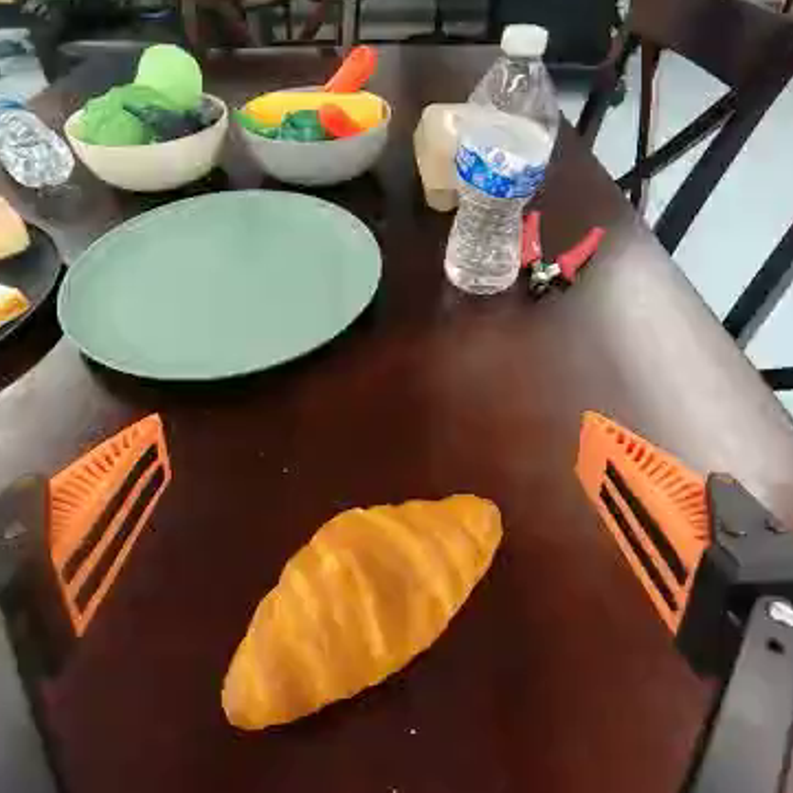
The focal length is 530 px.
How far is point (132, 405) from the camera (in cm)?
33.8
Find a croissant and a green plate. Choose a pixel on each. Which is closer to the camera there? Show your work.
Croissant: pixel (367, 594), depth ≈ 21.0 cm
Green plate: pixel (211, 286), depth ≈ 42.3 cm
Compare the depths: 21.0 < 42.3
Closer: croissant
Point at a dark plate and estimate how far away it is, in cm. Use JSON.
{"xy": [31, 271], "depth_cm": 43.9}
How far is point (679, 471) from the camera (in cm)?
14.2
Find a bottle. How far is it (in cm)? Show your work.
Position in the image: (36, 159)
Edge pixels: (4, 166), (45, 126)
Span in the image = √((45 − 4)² + (166 − 126)²) = 57 px
True span ≈ 5.8 cm
Distance = focal length × true span / span in the image = 530 × 5.8 / 57 = 53.9 cm
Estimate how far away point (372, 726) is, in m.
0.211
